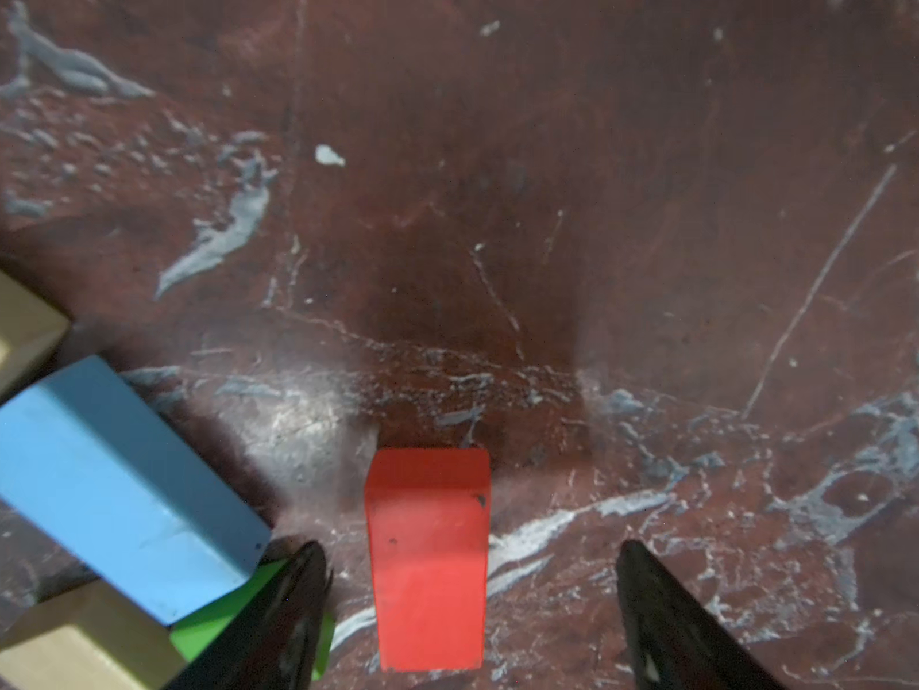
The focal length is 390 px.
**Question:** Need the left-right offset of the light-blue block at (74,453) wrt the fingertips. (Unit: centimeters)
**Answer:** Left by 8.3 centimeters.

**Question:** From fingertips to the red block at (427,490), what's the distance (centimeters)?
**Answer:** 2.2 centimeters.

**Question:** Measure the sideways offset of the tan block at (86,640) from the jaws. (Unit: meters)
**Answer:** Left by 0.102 meters.

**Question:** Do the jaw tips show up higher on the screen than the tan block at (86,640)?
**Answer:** Yes.

